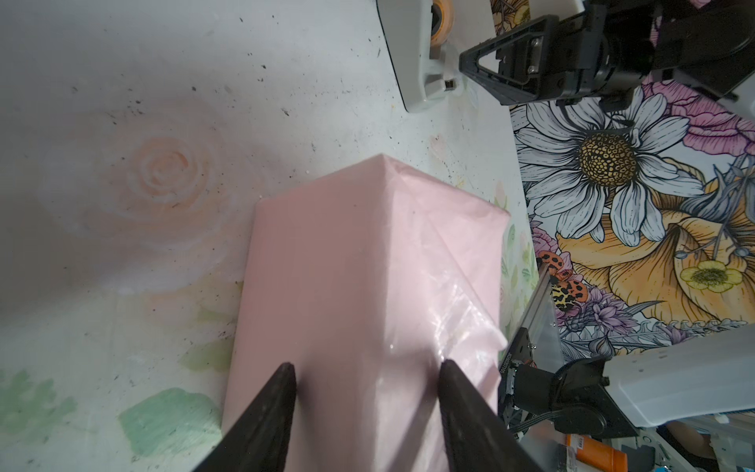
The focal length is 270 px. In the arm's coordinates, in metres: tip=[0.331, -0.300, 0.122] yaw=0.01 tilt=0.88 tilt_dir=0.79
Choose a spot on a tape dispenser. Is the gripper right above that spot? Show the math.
Tape dispenser: at (412, 53)
Where the gripper would land: (365, 380)
Gap right in the image: about 0.133 m
Gap up in the image: about 0.233 m
Image right, in the arm's axes = (cos(yaw), sin(yaw)) = (cos(0.01), sin(0.01)) = (1.000, 0.010)
Image up, in the arm's axes = (-sin(yaw), cos(yaw)) = (-0.010, 1.000)
Move = gap right * image right + gap up * image up = 0.133 * (1.000, 0.010) + 0.233 * (-0.010, 1.000) = (0.131, 0.234) m
Goal = tip + move = (0.331, -0.300) + (0.131, 0.234) = (0.462, -0.066) m
Length of the move = sqrt(0.131^2 + 0.234^2) = 0.268 m
Lined up (within 0.02 m)? 0.268 >= 0.02, so no
